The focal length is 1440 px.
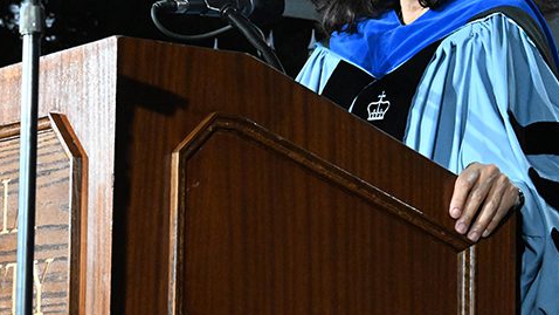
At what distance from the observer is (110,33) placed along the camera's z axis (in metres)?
15.9

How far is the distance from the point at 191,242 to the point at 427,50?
3.45 feet

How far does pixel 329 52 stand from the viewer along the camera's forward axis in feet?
9.30

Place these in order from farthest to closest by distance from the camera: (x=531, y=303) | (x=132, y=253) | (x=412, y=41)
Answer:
(x=412, y=41) > (x=531, y=303) > (x=132, y=253)

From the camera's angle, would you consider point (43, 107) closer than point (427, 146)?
Yes

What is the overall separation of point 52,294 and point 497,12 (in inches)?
45.5

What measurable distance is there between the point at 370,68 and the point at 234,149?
106 centimetres

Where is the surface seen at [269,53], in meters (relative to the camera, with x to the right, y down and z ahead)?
(-0.01, -0.15, 2.10)

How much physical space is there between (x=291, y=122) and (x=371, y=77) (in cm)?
95

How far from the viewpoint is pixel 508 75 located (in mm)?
2374

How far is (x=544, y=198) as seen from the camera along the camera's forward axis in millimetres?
2205

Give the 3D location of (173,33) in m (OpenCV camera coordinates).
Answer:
(-0.16, -0.18, 2.15)

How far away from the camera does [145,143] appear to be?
1.57 m

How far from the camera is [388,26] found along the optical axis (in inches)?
108

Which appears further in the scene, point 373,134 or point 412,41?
point 412,41

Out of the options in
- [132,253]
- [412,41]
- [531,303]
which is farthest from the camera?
[412,41]

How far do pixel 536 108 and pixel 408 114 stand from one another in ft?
0.74

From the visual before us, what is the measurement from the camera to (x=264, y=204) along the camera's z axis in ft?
5.48

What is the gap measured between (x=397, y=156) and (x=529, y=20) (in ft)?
2.48

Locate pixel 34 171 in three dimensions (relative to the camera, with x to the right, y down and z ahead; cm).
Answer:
(-26, 2, 155)

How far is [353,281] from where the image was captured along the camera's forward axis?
1754 millimetres

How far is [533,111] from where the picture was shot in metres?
2.35

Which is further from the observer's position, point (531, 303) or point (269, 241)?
point (531, 303)
